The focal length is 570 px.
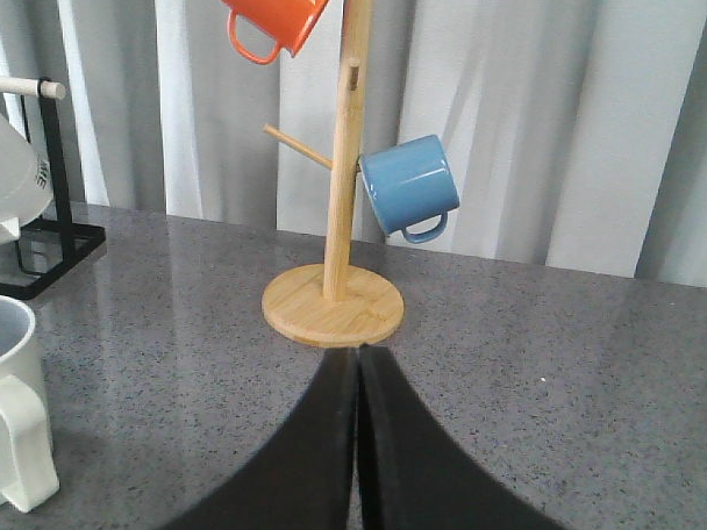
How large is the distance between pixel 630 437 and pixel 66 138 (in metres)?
0.66

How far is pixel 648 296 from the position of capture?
0.61 m

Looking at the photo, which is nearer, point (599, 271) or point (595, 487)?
point (595, 487)

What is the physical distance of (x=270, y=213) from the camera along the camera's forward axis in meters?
0.70

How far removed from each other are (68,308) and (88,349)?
0.07 metres

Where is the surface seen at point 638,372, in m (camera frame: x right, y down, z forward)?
(0.241, 0.091, 0.489)

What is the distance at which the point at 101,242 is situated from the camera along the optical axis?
617 mm

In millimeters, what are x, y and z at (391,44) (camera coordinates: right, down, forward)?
(39, -228, 590)

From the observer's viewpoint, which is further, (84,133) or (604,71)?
(84,133)

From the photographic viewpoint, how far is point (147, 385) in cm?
42.8

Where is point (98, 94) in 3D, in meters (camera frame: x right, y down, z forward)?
(-0.285, -0.191, 0.642)

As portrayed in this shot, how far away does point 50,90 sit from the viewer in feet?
1.57

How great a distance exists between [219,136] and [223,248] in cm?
13.2

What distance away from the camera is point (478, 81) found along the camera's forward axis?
0.56m

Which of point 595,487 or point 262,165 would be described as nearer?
point 595,487

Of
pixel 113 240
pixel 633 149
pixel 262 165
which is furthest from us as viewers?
pixel 262 165

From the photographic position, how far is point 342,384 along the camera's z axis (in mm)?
95

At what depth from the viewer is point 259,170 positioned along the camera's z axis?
2.227 feet

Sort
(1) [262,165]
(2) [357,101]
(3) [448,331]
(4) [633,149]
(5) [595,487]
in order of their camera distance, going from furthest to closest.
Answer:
(1) [262,165] → (4) [633,149] → (3) [448,331] → (2) [357,101] → (5) [595,487]

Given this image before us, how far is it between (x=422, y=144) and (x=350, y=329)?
0.17m

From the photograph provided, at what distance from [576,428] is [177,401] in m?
0.29

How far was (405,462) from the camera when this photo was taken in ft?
0.24

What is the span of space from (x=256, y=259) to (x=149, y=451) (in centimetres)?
27.0
